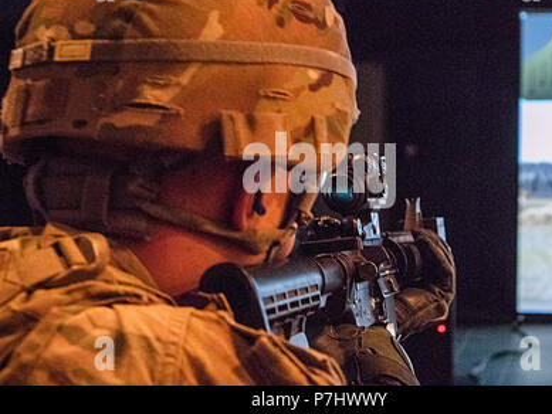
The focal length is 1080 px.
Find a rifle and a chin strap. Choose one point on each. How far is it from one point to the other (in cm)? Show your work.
Rifle: at (332, 265), depth ≈ 106.0 cm
Chin strap: at (138, 206), depth ≈ 87.2 cm
Gap in the image plane ≈ 17.2 cm
Depth gap = 106.0 - 87.2 = 18.8 cm
Straight-line distance = sqrt(gap in the image plane^2 + depth gap^2) = sqrt(17.2^2 + 18.8^2) = 25.5 cm
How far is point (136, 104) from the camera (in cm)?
86.7
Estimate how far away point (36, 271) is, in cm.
81.3
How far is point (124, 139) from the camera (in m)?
0.86
